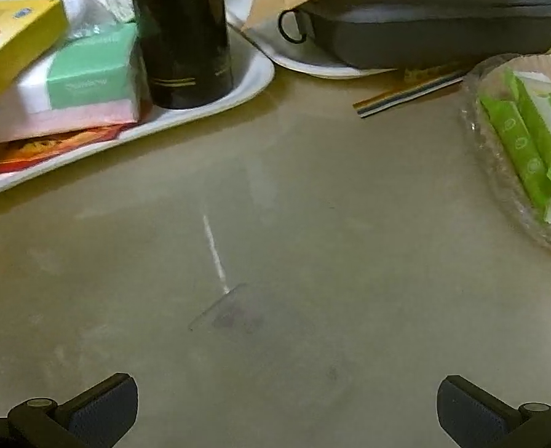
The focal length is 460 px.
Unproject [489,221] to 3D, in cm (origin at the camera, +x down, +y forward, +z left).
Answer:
(-0.3, 22.5, -11.3)

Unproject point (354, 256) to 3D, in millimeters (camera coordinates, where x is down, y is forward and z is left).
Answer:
(15, 216, -37)

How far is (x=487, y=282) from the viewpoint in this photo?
0.649 feet

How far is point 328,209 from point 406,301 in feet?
0.223

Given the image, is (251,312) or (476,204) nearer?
(251,312)

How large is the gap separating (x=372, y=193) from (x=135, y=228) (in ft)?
0.427

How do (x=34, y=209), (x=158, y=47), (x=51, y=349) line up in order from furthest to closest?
(x=158, y=47) > (x=34, y=209) > (x=51, y=349)

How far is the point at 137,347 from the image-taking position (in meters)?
0.188

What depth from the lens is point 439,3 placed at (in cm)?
27.1

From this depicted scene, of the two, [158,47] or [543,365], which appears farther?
[158,47]

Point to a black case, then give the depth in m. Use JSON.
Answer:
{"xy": [425, 16], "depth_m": 0.274}

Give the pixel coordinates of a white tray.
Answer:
[197,111]

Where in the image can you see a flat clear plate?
(234, 311)

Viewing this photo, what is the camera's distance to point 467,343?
0.580 ft

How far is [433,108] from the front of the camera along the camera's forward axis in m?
0.308

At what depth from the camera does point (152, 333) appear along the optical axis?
7.61 inches

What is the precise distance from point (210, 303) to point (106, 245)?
73 mm

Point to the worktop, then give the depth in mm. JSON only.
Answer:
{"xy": [357, 234], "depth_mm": 226}

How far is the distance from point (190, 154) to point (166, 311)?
11.8 cm

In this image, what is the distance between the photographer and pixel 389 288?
201 mm

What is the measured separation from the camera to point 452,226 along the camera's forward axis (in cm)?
22.5
